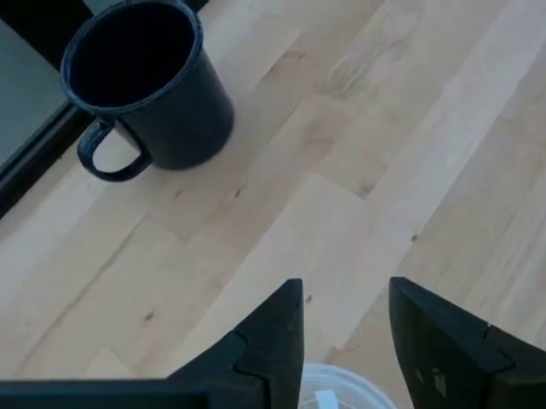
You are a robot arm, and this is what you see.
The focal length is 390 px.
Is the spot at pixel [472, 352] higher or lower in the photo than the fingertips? In the photo, the spot at pixel [472, 352] appears lower than the fingertips.
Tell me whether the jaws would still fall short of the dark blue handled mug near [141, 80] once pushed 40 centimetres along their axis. no
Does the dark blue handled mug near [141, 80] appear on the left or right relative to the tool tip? Easy: left.
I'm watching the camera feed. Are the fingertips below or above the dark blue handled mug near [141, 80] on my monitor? In the picture, the fingertips are below the dark blue handled mug near [141, 80].
